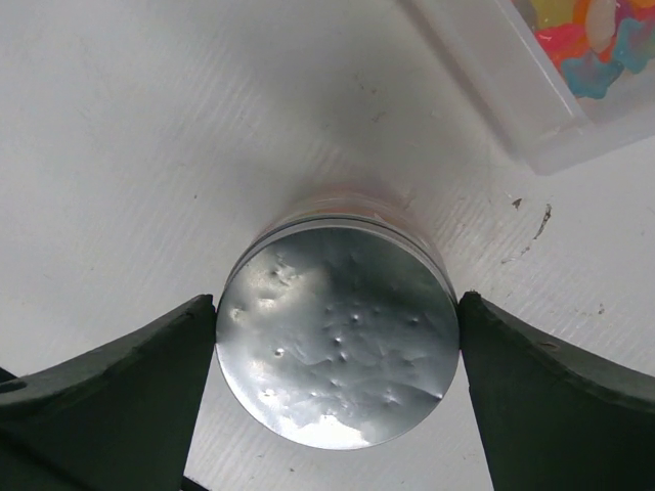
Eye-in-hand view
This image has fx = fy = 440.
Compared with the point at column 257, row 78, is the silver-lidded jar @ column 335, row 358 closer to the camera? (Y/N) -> Y
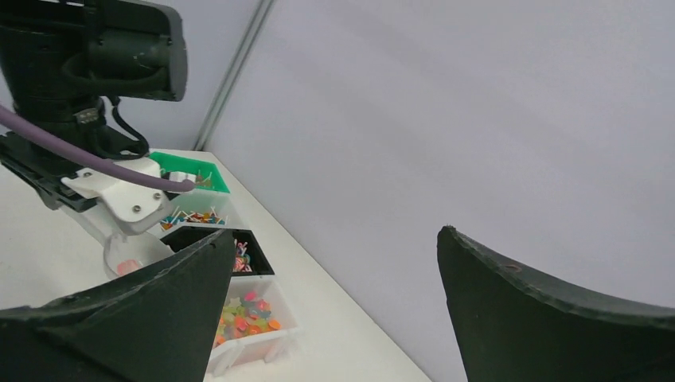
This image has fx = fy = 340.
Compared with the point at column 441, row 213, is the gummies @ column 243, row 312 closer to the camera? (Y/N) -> Y
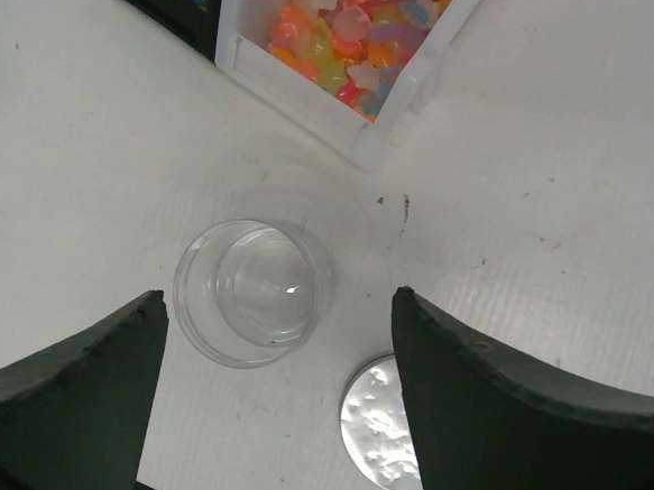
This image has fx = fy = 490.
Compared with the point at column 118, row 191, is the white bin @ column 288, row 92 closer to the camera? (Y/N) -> Y
